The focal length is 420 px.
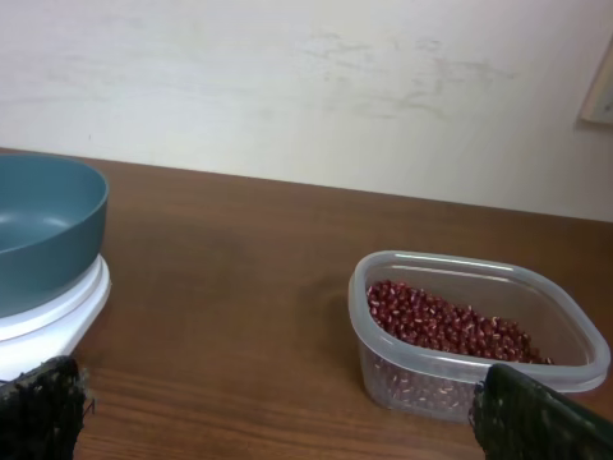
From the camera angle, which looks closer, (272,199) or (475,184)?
(272,199)

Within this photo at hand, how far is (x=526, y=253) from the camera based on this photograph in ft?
1.710

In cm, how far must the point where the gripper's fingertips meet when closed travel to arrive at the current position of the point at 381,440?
21.5

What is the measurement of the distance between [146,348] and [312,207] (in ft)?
1.008

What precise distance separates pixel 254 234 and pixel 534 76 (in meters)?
0.409

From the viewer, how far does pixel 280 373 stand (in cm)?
31.2

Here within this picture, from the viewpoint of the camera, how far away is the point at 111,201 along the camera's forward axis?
1.689ft

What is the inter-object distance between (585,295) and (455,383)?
0.943 ft

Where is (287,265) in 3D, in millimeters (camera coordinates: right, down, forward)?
(-20, 37, 438)

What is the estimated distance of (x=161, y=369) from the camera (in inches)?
11.81

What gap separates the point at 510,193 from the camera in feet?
2.037

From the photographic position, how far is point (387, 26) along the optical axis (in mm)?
521

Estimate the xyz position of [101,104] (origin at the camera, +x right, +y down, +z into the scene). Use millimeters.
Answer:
(-299, -184, 587)

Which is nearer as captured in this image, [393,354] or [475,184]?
[393,354]

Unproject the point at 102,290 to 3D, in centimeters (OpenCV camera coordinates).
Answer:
(-16.8, 5.0, 33.3)

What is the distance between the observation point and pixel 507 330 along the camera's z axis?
333 millimetres

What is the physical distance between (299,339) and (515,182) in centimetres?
43.7

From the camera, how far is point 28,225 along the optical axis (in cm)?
35.9

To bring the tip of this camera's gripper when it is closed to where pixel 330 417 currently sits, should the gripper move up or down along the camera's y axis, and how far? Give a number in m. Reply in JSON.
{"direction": "down", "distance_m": 0.093}

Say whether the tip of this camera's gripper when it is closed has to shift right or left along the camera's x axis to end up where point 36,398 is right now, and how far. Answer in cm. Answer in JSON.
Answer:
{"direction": "left", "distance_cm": 4.6}

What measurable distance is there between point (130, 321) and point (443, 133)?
466mm

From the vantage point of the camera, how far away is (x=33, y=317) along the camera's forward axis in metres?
0.278

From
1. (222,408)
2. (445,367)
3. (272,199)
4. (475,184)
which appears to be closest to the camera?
(445,367)

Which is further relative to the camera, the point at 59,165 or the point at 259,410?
the point at 59,165

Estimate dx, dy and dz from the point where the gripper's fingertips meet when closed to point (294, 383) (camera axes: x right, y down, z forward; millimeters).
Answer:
(-4, 79, 211)

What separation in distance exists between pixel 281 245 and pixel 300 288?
7.7cm

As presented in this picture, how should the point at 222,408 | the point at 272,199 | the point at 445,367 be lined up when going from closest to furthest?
the point at 445,367 → the point at 222,408 → the point at 272,199
